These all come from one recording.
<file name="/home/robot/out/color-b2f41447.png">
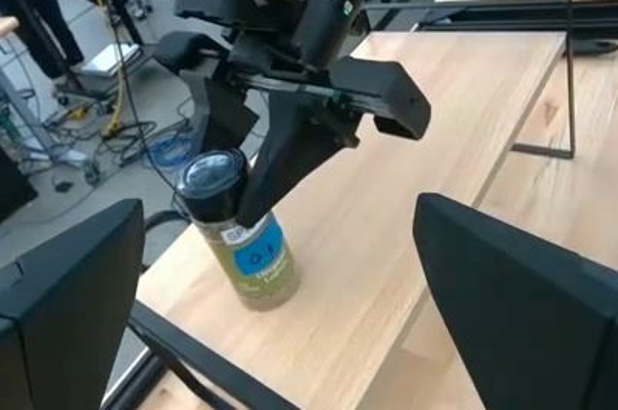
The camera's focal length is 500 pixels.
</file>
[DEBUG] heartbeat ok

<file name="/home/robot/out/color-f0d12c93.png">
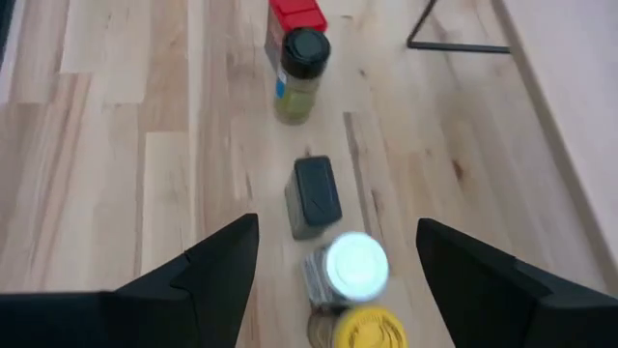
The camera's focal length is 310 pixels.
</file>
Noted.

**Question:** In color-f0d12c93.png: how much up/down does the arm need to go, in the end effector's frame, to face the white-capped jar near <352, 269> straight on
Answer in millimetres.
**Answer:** Down: 80 millimetres.

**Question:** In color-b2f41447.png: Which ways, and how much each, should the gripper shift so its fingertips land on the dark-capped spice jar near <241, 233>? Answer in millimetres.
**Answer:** Left: 8 millimetres / down: 99 millimetres / forward: 162 millimetres.

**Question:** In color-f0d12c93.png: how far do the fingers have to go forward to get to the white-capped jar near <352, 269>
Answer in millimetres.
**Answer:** About 84 millimetres.

